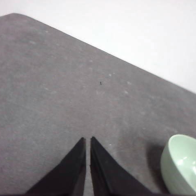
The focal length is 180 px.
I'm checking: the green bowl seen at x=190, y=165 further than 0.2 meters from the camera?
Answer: Yep.
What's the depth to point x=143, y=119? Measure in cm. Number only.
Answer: 43.2
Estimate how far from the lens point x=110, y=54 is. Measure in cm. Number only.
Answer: 71.5
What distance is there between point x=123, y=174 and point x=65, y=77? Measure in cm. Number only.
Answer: 36.3
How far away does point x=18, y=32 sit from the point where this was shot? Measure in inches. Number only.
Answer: 19.9
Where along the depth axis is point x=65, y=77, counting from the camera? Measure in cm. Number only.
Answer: 42.3
